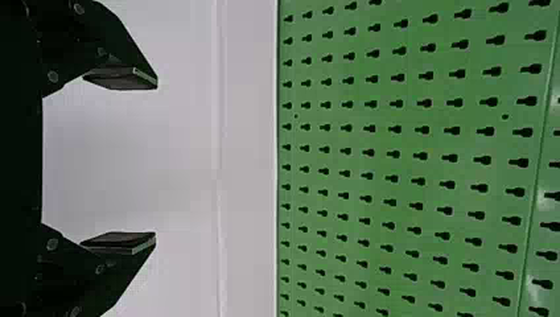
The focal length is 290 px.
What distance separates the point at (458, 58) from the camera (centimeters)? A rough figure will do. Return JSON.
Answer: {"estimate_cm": 49}
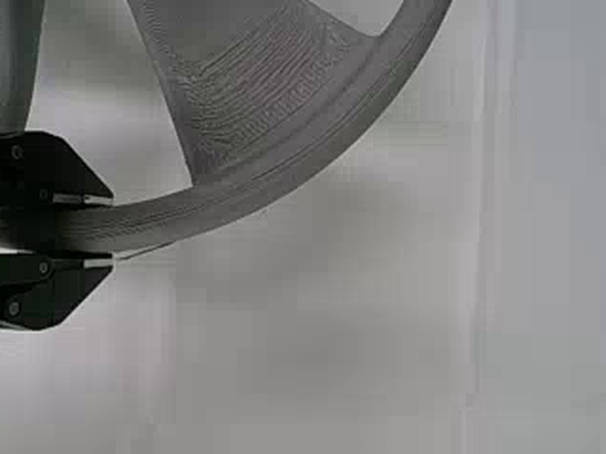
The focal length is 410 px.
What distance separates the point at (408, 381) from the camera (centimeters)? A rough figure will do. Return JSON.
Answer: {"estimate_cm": 37}
